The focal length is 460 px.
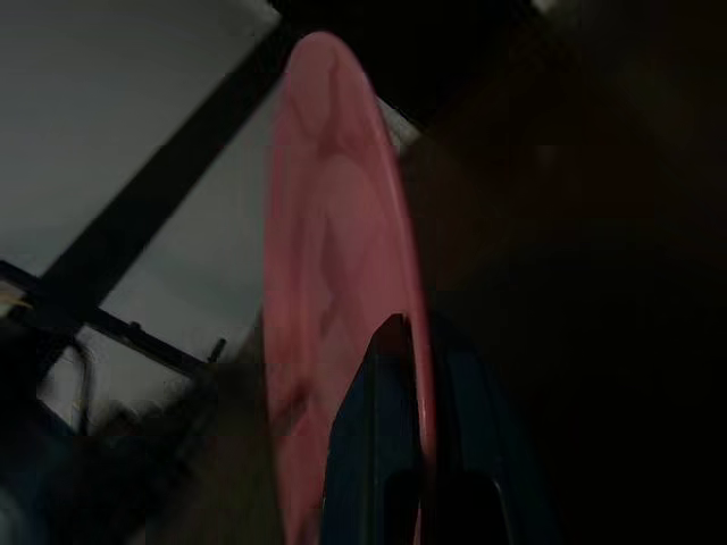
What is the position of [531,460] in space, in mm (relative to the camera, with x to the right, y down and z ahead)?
(26, 30, 71)

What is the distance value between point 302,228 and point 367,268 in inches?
2.74

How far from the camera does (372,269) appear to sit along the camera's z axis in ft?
0.477

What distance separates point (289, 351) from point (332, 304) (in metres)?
0.068

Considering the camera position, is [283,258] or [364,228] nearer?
[364,228]

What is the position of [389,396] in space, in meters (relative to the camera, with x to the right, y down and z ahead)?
(0.004, 0.021, 0.074)

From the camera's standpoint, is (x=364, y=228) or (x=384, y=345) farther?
(x=364, y=228)

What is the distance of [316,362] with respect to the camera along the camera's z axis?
0.665 ft

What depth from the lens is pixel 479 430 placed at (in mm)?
71

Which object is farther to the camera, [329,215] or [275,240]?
[275,240]

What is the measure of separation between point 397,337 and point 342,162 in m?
0.084

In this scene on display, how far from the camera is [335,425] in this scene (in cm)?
7.8

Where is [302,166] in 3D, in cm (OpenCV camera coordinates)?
(-2.6, -4.2, 19.1)

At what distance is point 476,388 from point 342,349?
0.103 metres

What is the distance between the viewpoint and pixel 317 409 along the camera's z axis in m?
0.201

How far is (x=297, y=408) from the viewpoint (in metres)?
0.219

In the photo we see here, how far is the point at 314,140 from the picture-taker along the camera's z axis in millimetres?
171

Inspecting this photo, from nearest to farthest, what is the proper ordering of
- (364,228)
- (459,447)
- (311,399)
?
(459,447) < (364,228) < (311,399)

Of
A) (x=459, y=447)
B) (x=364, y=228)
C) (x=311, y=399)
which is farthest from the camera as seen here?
(x=311, y=399)

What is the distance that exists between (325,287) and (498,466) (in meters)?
0.128

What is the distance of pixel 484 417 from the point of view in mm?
73

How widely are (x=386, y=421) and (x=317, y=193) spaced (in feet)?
0.416

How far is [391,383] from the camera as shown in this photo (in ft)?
0.251
